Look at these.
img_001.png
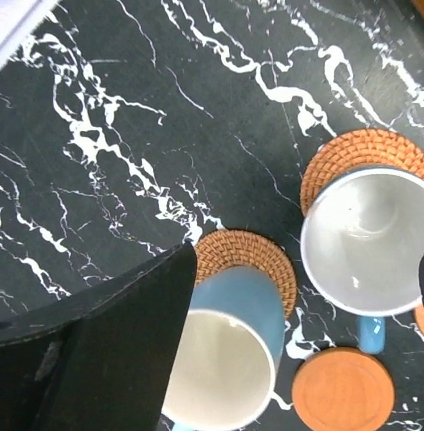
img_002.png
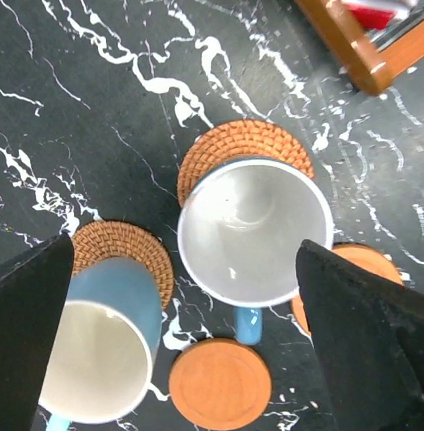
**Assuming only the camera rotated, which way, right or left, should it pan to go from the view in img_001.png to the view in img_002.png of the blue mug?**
Right.

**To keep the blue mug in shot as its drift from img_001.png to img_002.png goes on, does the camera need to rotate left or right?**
Left.

